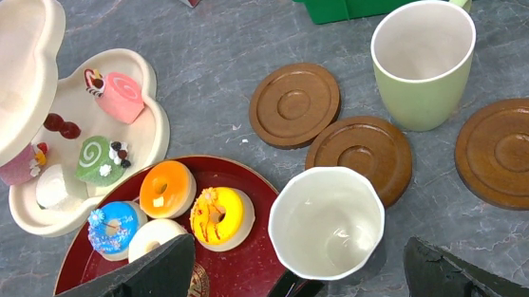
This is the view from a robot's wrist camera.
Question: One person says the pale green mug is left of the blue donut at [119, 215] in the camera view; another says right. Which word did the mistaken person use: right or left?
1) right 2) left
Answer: 2

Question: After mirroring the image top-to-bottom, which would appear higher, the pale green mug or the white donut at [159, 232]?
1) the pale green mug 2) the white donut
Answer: 2

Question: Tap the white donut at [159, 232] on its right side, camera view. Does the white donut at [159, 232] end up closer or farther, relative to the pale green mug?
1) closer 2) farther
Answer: 2

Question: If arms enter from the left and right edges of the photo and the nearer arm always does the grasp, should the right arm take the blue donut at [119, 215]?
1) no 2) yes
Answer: 1

